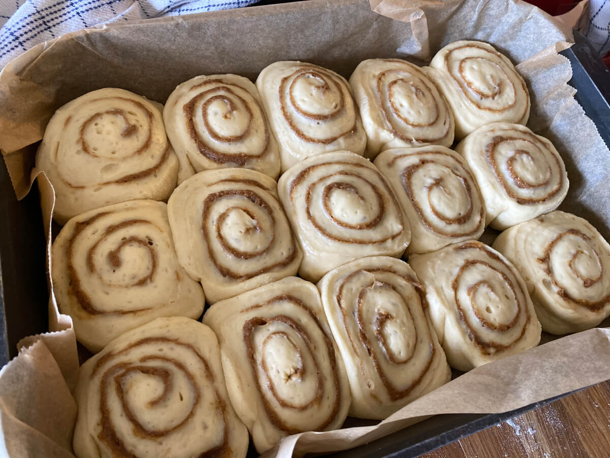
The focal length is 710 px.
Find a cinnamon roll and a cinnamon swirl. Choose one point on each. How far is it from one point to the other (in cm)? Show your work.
Cinnamon roll: at (382, 334), depth ≈ 37.9 cm
Cinnamon swirl: at (280, 361), depth ≈ 35.8 cm
Offset across the image ≈ 5.5 cm
Depth offset = 37.9 − 35.8 = 2.1 cm
Total distance = √(offset across the image² + depth offset²) = √(5.5² + 2.1²) = 5.9 cm
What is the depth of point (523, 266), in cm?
43.0
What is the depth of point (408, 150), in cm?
44.6
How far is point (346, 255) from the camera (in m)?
0.399
